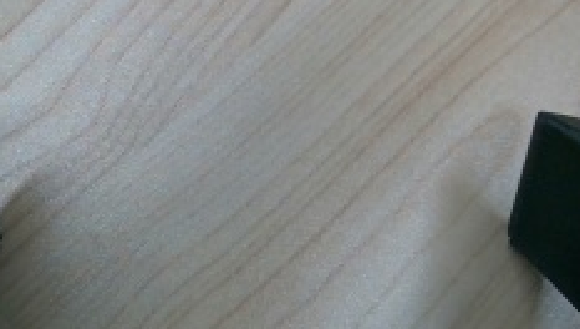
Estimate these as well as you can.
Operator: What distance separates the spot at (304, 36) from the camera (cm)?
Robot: approximately 11.3 cm
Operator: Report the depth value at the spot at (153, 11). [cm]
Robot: approximately 11.0 cm
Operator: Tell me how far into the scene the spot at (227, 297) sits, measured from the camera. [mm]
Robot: approximately 93 mm
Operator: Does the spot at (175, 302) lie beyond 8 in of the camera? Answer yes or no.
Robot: no
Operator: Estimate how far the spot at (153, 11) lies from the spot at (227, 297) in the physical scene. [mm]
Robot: approximately 60 mm
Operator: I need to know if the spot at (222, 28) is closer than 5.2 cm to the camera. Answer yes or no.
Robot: no
